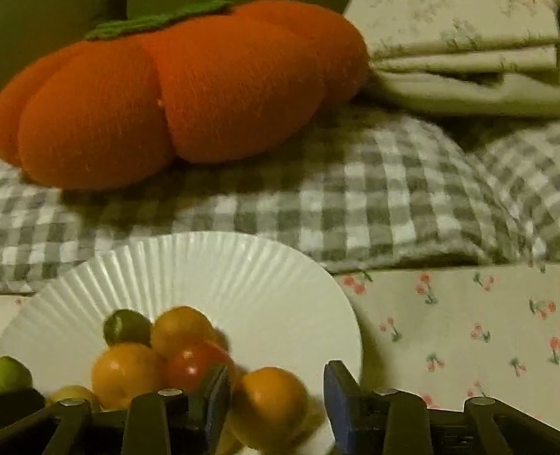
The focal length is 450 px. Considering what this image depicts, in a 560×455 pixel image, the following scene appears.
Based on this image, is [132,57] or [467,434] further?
[132,57]

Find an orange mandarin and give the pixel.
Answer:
(270, 408)

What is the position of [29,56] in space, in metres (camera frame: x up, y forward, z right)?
(0.359, 0.763, -0.505)

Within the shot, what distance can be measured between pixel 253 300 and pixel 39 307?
14.1 centimetres

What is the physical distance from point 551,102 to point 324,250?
280 mm

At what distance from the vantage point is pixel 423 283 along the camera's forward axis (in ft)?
0.852

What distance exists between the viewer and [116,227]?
12.69 inches

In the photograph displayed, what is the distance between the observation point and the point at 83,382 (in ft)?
0.760

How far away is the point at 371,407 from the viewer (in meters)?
0.095

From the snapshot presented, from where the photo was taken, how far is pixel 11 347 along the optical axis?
228 millimetres

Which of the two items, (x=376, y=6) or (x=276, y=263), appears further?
(x=376, y=6)

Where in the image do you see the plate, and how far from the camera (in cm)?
[216, 270], 27.8 cm

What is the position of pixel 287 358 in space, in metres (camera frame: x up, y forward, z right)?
(-0.067, 0.221, 0.004)

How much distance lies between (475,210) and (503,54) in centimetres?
19.0

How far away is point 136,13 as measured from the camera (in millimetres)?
759

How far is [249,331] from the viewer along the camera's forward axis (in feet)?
0.815

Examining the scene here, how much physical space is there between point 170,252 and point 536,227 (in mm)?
263

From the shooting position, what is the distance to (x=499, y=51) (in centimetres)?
37.3

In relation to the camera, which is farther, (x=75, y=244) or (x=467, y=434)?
(x=75, y=244)
